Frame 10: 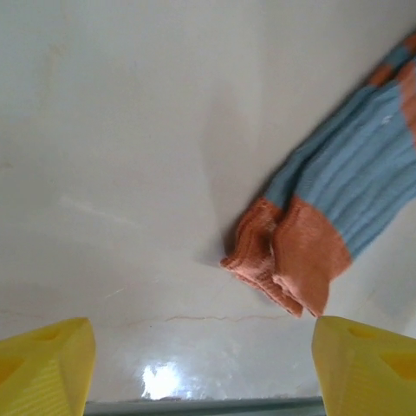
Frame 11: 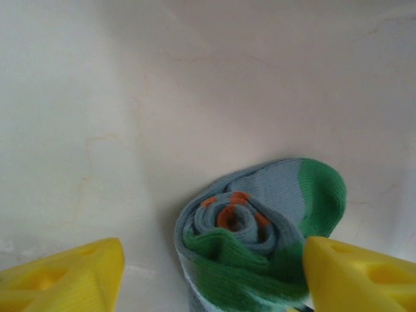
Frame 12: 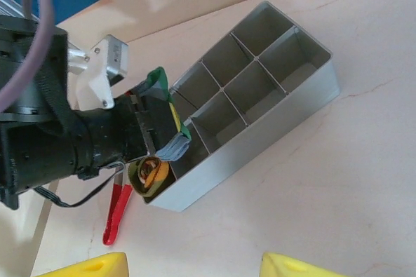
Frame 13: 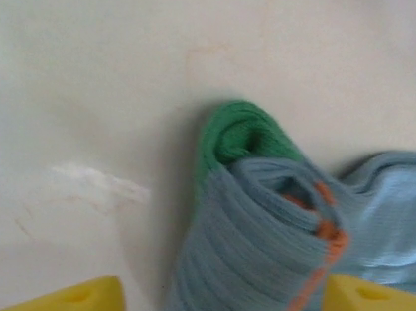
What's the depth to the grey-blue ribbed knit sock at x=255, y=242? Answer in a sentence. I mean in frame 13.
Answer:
That's 4.4 in.
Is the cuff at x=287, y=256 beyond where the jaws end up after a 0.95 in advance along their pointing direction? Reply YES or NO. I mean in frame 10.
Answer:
YES
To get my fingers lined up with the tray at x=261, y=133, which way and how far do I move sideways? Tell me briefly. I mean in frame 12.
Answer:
Something like 3.6 in to the right.
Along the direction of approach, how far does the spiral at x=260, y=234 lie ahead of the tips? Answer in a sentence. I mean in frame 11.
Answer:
I'd say 0.8 in.
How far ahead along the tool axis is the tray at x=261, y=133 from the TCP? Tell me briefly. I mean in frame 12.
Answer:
Estimated 11.0 in.
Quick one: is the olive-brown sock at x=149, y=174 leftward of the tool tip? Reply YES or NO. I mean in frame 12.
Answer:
YES
